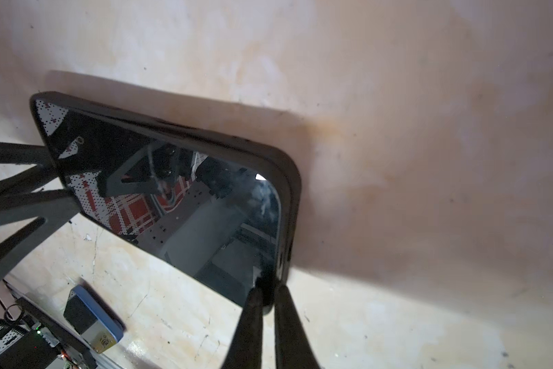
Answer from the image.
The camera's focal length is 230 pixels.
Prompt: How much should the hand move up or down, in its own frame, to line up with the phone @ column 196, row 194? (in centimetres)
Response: Shift 4.0 cm up.

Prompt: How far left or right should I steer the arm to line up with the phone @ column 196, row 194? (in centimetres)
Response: Something like 2.7 cm left.

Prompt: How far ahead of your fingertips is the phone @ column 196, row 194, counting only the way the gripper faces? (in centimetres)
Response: Still 1.7 cm.

